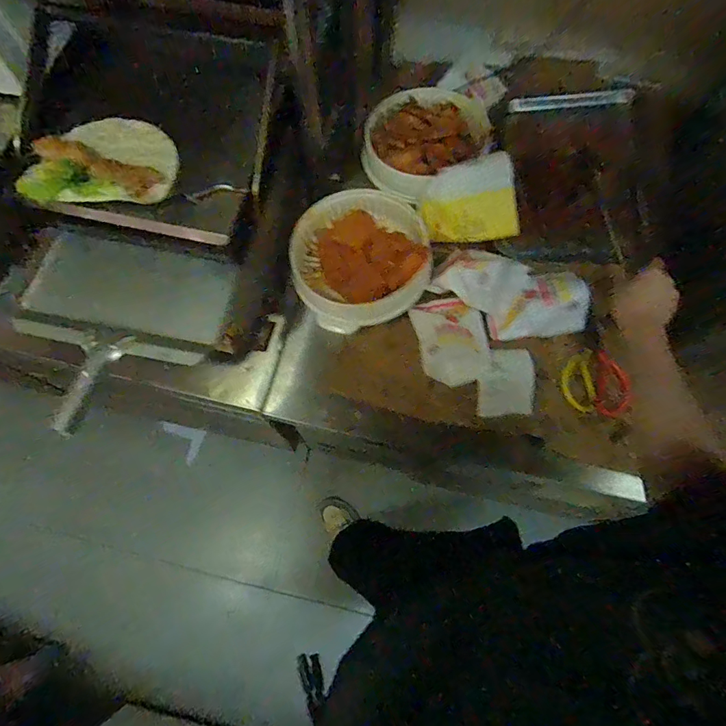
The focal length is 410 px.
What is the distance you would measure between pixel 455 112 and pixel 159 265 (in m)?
0.560

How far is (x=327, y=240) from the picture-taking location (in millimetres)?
680

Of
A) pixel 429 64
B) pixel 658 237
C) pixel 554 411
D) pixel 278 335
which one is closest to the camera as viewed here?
pixel 658 237

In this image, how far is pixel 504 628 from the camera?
0.487m

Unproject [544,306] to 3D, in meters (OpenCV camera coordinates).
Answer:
(0.268, -0.083, 0.603)

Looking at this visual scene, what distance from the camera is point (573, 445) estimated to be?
58.6 cm

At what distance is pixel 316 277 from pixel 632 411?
0.524 metres

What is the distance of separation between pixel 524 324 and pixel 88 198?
63.3 centimetres

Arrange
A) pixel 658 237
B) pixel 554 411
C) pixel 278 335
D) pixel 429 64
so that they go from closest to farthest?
pixel 658 237
pixel 554 411
pixel 278 335
pixel 429 64

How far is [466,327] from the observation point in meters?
0.594

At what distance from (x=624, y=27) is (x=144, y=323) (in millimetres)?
868

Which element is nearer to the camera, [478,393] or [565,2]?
[478,393]

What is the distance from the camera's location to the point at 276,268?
26.27 inches

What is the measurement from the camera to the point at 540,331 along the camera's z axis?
0.614 m

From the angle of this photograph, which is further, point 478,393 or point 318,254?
point 318,254

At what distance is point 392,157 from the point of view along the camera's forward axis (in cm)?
68.1

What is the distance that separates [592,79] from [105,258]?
88.0 cm

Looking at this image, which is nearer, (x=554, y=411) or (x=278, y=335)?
(x=554, y=411)

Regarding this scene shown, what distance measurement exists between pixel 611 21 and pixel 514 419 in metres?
0.629

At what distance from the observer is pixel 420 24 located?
0.788m

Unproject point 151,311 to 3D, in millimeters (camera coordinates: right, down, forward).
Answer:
(-353, -86, 681)

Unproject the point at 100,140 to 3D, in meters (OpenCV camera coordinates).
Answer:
(-0.382, -0.324, 0.594)

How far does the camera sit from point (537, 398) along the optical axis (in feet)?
1.992
